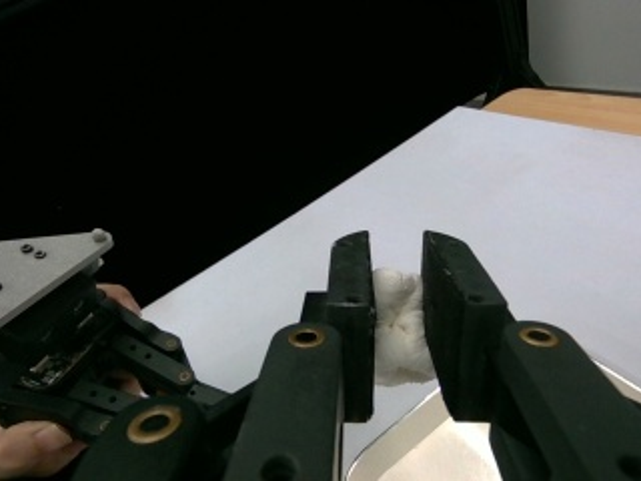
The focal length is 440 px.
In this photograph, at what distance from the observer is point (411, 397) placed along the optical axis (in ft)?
0.874

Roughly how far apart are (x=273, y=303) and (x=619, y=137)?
1.167 ft

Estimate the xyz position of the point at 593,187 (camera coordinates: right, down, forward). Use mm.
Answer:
(226, -44, 339)

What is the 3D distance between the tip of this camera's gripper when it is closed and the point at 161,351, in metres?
0.186

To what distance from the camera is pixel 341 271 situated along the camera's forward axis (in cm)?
8.9

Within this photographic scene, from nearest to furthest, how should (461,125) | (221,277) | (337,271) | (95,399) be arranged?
1. (337,271)
2. (95,399)
3. (221,277)
4. (461,125)

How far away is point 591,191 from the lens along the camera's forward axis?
0.336m

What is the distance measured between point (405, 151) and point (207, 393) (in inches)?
16.09

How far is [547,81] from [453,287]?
132.7 centimetres

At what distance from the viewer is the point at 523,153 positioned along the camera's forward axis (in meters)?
0.426

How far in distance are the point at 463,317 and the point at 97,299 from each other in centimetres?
22.7

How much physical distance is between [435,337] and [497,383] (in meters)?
0.018

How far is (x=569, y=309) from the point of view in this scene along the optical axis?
0.861 ft

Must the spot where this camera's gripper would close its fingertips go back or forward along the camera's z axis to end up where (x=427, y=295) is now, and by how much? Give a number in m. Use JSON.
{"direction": "back", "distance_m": 0.020}

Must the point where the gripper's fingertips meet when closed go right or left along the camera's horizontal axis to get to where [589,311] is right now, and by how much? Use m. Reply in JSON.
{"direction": "right", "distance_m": 0.148}

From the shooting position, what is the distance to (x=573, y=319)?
0.838 ft

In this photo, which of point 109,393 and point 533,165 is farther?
point 533,165

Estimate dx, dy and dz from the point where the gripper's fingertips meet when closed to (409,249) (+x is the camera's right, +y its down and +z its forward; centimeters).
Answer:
(6.1, 0.2, 27.3)

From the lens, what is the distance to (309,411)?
0.175ft

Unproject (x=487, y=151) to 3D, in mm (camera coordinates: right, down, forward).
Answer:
(183, -97, 461)

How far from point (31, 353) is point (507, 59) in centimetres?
122.4

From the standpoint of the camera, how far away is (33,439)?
0.739 ft

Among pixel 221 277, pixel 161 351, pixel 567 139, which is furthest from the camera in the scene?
pixel 221 277

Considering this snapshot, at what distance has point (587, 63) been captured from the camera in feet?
3.444

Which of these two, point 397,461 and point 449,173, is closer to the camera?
point 397,461

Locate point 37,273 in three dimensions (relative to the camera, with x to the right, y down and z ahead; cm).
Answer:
(-12.9, 1.5, 21.0)

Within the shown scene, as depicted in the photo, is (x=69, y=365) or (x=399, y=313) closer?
(x=399, y=313)
